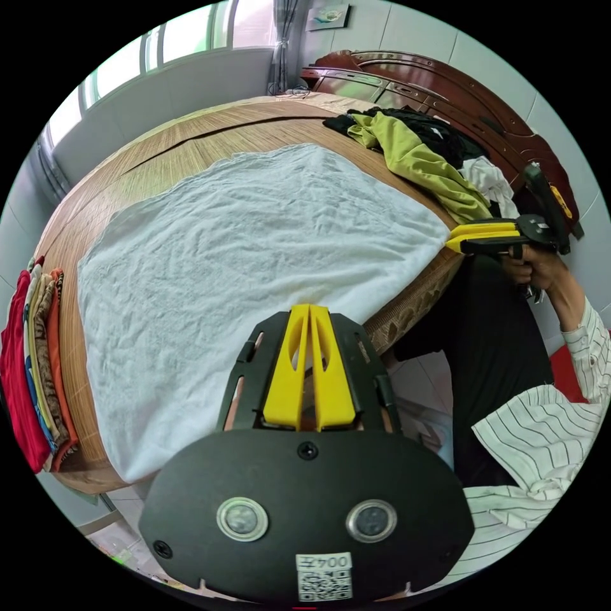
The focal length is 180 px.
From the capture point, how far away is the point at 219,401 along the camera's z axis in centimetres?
18.0

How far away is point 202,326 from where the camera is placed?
21.4 cm

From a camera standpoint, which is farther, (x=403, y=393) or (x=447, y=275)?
(x=403, y=393)

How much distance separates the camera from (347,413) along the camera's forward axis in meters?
0.062

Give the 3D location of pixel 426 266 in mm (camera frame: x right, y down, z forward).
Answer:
(232, -84, 297)

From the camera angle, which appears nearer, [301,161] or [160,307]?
[160,307]

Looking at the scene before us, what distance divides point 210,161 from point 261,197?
32.1 centimetres

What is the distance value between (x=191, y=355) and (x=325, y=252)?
24.0 cm

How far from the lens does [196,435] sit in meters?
0.154

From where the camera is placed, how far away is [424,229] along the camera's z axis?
0.310 meters

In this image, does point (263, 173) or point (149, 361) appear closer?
point (149, 361)

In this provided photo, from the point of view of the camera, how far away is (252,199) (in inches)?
11.47

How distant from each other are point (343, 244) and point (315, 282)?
0.086 metres

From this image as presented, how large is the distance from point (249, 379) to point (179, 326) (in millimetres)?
203

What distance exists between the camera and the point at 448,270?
30.8cm

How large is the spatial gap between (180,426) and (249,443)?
8.27 inches

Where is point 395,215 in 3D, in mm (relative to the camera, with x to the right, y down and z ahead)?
(185, -198, 317)

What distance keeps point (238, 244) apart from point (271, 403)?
0.253m

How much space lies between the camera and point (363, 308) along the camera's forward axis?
9.09 inches

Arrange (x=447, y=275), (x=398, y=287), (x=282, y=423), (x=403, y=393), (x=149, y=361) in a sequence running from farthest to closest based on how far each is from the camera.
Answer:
(x=403, y=393)
(x=447, y=275)
(x=398, y=287)
(x=149, y=361)
(x=282, y=423)

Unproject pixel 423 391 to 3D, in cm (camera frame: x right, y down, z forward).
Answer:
(72.2, 49.8, 90.2)

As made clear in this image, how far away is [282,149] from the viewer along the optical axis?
38.4 cm

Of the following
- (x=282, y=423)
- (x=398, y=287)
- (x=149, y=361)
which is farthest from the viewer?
(x=398, y=287)
